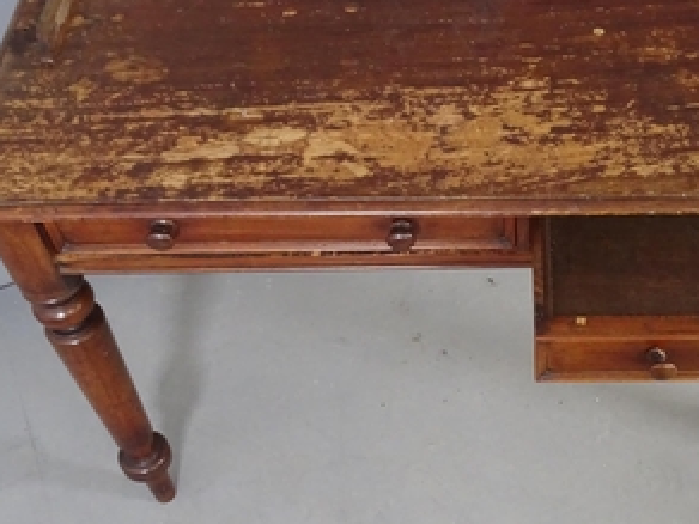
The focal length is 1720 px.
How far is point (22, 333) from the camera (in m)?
2.35
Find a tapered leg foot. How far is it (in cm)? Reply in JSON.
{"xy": [87, 352], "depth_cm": 189.9}
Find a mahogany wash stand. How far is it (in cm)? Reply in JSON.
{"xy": [539, 116], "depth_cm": 175.8}
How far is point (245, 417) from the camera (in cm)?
226.3
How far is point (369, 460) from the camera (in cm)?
222.4
